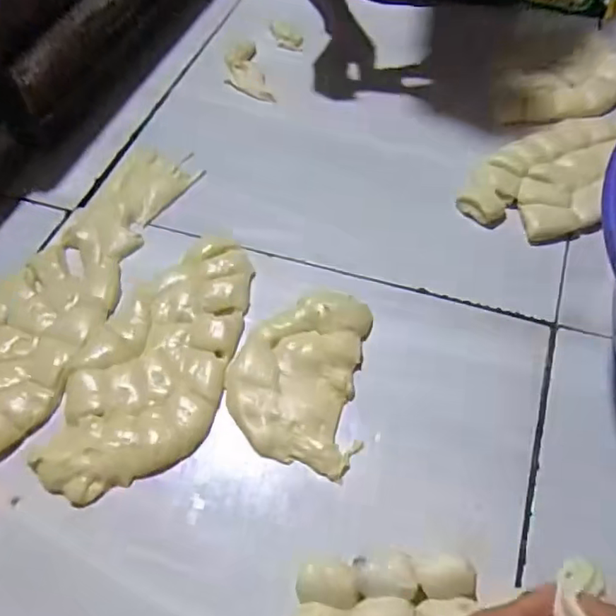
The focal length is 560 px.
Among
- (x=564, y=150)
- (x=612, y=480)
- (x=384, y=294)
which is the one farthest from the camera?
(x=564, y=150)

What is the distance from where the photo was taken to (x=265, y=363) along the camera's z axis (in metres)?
0.475

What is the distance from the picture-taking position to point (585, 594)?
0.912ft

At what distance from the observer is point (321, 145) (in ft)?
2.108

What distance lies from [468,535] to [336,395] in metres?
0.142

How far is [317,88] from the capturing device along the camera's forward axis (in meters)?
0.707

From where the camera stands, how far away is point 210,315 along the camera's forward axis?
1.674 feet

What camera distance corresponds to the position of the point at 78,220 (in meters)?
0.591

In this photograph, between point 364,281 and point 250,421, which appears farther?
point 364,281

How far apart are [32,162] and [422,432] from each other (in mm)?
509

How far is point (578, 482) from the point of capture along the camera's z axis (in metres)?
0.415

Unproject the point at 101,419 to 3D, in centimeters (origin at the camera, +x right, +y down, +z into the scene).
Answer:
(-16.7, 9.1, 45.5)

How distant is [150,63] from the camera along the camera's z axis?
2.469ft

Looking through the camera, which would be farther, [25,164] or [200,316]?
[25,164]

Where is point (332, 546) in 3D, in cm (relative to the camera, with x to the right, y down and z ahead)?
(1.8, 17.3, 40.9)

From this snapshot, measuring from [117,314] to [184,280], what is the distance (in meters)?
0.068

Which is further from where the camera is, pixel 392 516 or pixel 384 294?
pixel 384 294

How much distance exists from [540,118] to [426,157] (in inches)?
5.44

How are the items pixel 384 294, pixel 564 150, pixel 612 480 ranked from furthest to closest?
pixel 564 150 > pixel 384 294 > pixel 612 480

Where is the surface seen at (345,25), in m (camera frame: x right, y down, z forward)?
(0.051, -0.384, 0.763)

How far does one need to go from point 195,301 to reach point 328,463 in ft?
0.634

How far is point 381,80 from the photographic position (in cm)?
71.5

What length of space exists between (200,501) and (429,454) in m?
0.181
